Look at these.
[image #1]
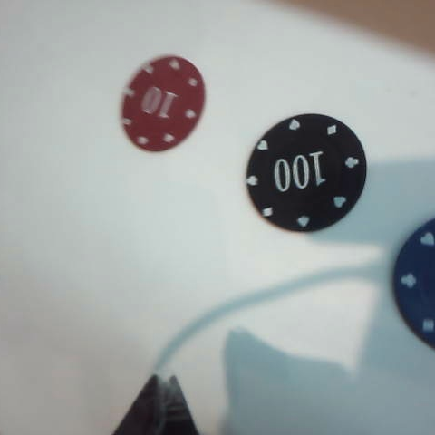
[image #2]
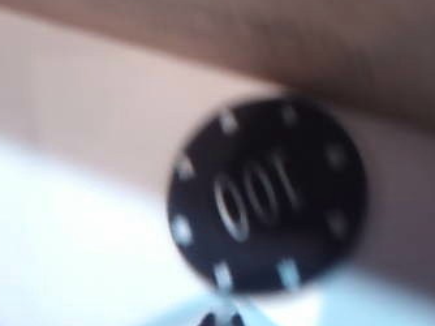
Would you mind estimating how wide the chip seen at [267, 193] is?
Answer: About 3.8cm
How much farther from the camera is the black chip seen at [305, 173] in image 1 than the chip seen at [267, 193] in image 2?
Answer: 2.4cm
